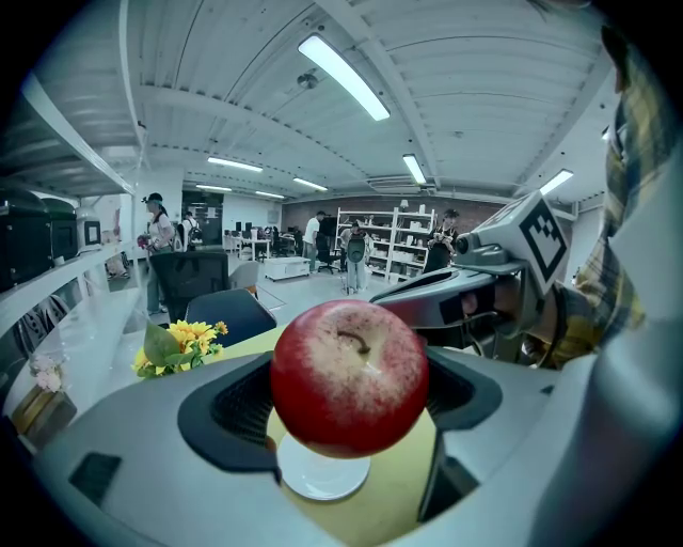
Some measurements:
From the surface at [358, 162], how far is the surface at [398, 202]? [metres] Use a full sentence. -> A straight line from the surface at [358, 162] to the surface at [398, 202] would be 1.62m long.
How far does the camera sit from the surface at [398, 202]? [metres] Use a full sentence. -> Measured from the camera, the surface at [398, 202] is 4.26m away.
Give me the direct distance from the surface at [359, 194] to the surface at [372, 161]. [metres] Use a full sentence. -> Measured in 3D, the distance from the surface at [359, 194] to the surface at [372, 161] is 1.56m.
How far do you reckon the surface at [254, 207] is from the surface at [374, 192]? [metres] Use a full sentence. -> distance from the surface at [254, 207] to the surface at [374, 192] is roughly 4.20m
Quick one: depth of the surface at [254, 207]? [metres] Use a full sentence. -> The surface at [254, 207] lies at roughly 5.20m from the camera.
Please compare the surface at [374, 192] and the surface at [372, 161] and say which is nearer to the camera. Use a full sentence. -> Of the surface at [374, 192] and the surface at [372, 161], the one in front from the camera's view is the surface at [372, 161].
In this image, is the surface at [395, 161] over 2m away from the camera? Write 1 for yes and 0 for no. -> 1
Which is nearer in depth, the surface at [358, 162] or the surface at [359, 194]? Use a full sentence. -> Between the surface at [359, 194] and the surface at [358, 162], the nearer to the camera turns out to be the surface at [358, 162].
